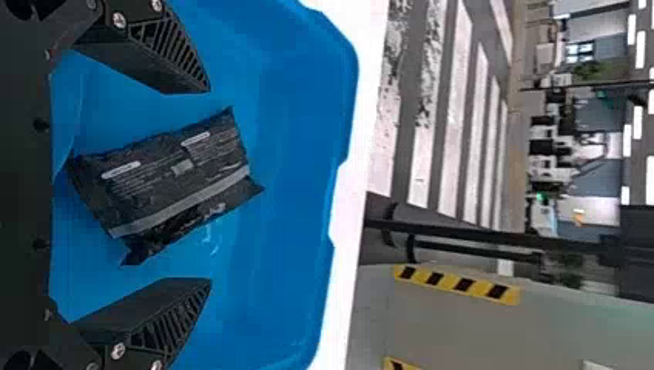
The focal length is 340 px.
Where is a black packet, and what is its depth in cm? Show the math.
Position in the image: (158, 187)
Edge pixels: (95, 215), (245, 156)
Apparent size = √((245 - 95)² + (215 - 156)²) = 161 px
Actual size ≈ 11.4 cm
Distance from the camera = focal length · actual size / apparent size = 340 · 11.4 / 161 = 24.1 cm
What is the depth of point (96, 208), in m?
0.215
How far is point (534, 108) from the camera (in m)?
6.343
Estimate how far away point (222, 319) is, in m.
0.319
